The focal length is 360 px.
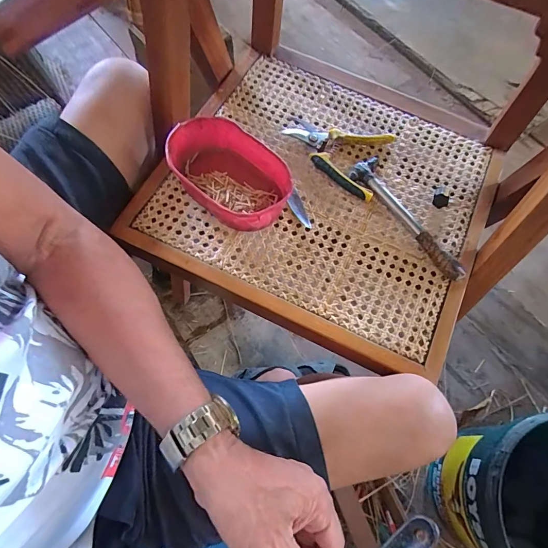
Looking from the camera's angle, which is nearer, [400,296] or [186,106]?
[400,296]

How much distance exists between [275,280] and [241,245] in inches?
2.95

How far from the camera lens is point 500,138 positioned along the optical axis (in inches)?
22.98

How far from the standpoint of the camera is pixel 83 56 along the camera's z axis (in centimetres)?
137.9

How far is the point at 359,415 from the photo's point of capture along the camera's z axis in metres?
0.37

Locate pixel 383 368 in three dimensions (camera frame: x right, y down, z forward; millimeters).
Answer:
(145, 124, 454)

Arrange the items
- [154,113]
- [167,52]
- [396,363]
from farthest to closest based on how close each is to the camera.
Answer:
[154,113] → [167,52] → [396,363]

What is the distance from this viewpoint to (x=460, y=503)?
63.7 centimetres

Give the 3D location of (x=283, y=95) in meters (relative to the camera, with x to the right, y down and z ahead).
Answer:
(0.018, -0.324, 0.658)

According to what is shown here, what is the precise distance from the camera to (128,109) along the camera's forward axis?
0.55 metres

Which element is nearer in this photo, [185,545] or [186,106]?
[185,545]

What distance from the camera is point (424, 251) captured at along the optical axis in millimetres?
512

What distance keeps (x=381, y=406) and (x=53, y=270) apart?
13.22 inches

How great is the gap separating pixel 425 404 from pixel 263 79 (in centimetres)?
60.4

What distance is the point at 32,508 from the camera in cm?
26.4

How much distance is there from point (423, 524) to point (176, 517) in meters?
0.25

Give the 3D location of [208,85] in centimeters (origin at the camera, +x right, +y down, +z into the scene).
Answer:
(-11.6, -34.0, 66.4)

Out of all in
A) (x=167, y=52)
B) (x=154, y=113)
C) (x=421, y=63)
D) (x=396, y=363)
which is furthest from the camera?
(x=421, y=63)

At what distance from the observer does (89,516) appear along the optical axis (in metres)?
0.34

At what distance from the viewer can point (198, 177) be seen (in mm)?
559

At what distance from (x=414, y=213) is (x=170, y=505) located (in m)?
0.50

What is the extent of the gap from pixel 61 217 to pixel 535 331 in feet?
3.69
